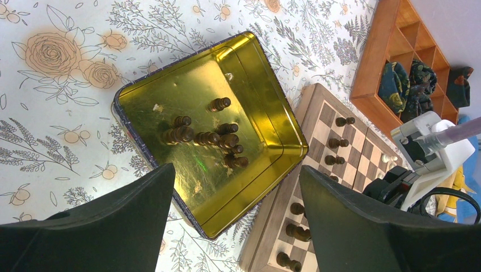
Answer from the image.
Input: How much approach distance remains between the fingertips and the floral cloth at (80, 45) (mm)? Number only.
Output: 137
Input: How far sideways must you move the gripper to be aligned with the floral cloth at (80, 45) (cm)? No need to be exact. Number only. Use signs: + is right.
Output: -15
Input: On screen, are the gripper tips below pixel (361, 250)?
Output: no
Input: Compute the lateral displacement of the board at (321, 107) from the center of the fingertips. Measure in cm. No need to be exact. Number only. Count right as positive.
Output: 12
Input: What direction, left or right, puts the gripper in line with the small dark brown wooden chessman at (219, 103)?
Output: left
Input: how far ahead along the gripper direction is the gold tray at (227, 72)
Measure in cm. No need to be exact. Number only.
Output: 18
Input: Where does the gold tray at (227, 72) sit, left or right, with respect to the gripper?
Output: left
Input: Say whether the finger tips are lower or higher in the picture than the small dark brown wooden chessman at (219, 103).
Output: lower
